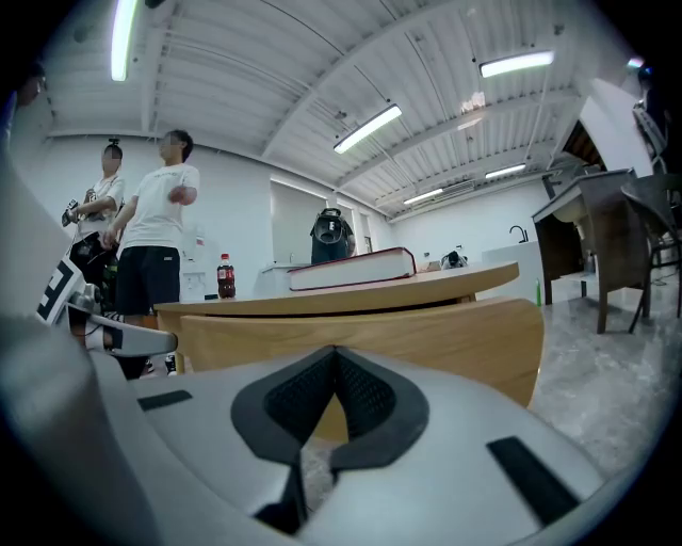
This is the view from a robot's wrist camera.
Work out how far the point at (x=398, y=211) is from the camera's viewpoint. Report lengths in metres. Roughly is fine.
approx. 5.21m
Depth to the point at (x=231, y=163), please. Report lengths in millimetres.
approx. 2059mm
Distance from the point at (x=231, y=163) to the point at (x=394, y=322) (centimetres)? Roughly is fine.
approx. 318cm
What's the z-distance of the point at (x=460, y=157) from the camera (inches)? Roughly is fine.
approx. 113in
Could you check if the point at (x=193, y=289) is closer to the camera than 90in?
yep
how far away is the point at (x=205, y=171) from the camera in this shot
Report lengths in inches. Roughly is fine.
approx. 69in
